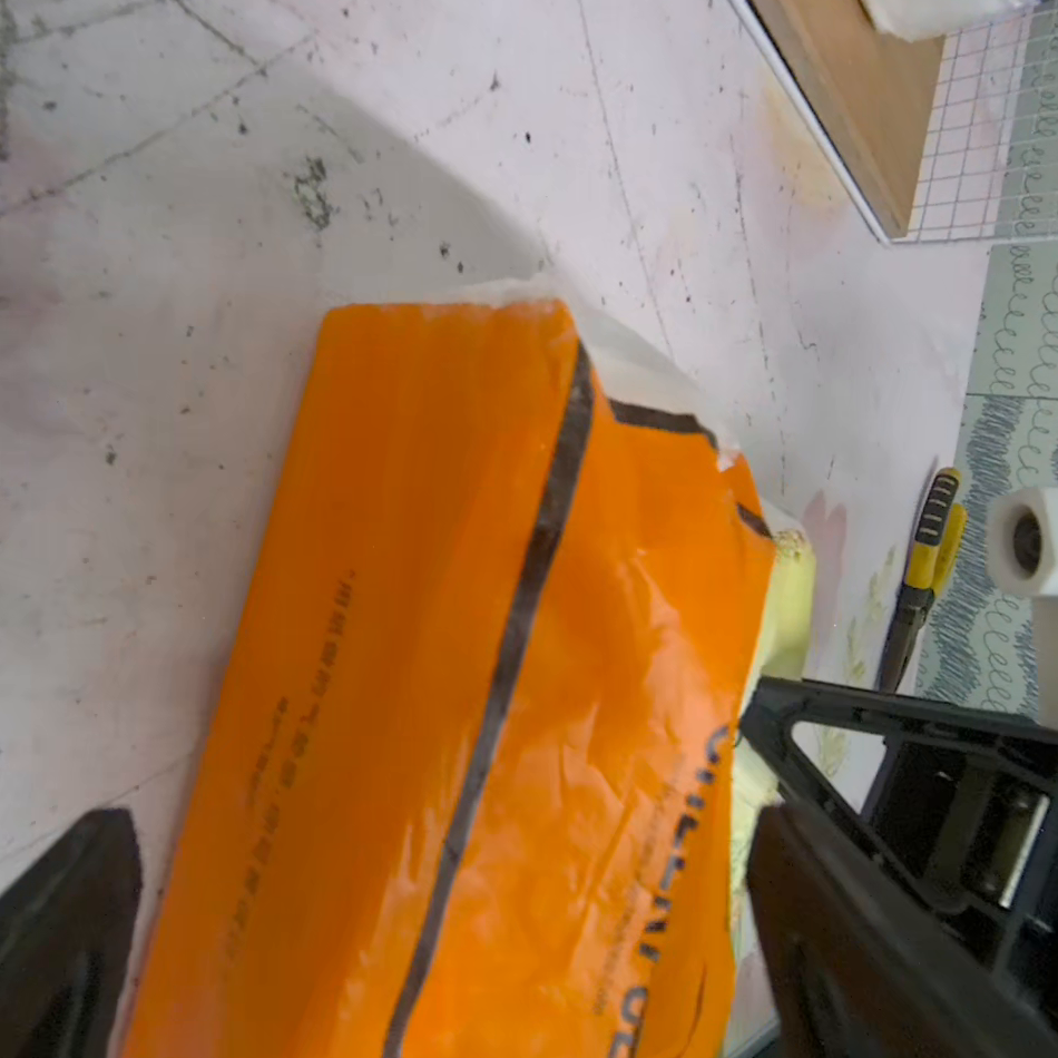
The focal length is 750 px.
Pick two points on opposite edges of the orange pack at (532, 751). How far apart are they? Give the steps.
Physical size: about 9.5 cm
Endpoints: (226, 678), (729, 799)
Size in the image = sqrt((729 - 226)^2 + (799 - 678)^2) = 517 px
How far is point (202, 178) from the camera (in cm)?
14.0
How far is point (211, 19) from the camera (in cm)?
13.9
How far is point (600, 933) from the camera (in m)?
0.120
